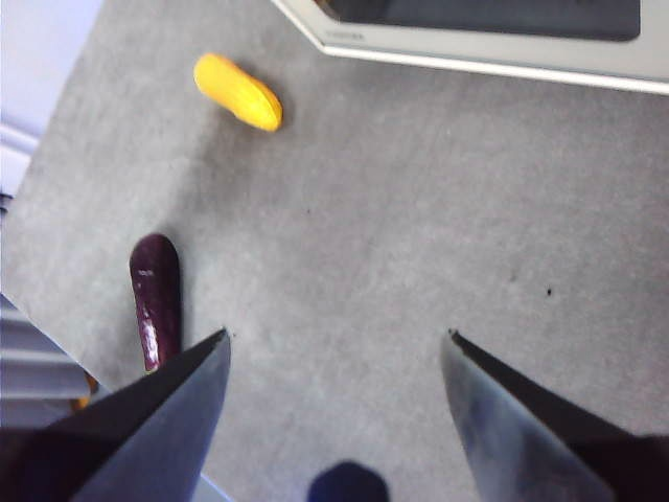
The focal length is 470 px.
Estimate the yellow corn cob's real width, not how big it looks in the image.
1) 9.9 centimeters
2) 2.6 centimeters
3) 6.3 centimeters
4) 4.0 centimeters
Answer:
4) 4.0 centimeters
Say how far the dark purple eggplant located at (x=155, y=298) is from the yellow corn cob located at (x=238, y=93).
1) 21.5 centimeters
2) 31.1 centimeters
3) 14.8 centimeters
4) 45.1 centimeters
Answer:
1) 21.5 centimeters
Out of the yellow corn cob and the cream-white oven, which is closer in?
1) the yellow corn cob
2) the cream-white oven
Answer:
2) the cream-white oven
